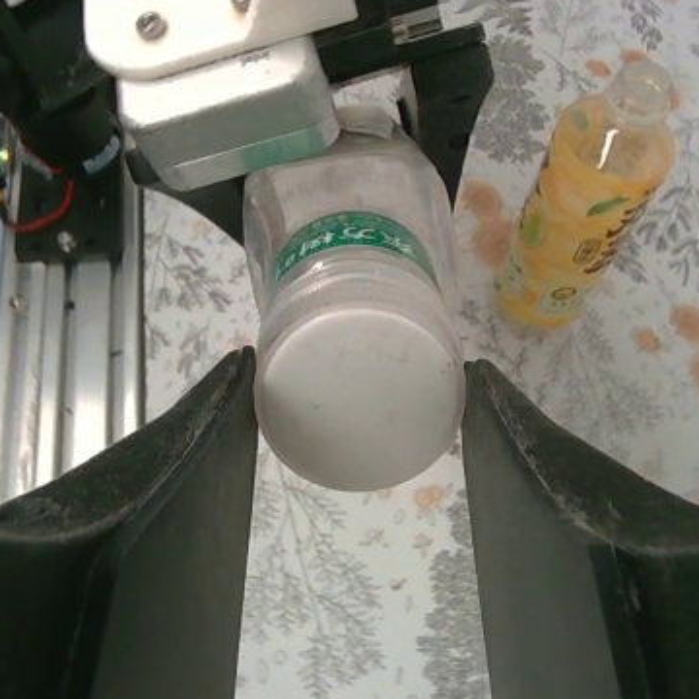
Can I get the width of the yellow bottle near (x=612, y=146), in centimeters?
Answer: about 5.8 cm
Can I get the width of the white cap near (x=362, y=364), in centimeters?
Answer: about 3.7 cm
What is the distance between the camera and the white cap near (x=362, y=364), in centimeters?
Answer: about 13.6 cm
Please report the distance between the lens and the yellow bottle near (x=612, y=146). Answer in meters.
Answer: about 0.371 m
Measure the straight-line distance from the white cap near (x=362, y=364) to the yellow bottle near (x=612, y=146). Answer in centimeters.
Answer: about 27.4 cm
